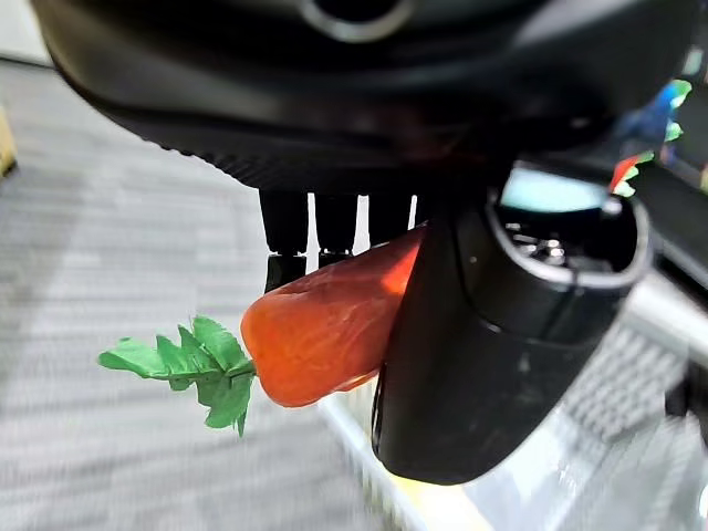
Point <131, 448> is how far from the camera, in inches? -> Close to 23.1 in.
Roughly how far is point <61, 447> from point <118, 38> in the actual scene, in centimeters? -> Around 77.2 cm.
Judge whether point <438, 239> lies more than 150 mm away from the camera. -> no
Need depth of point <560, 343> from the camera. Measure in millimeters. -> I'd estimate 58 mm.
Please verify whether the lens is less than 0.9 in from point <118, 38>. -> no
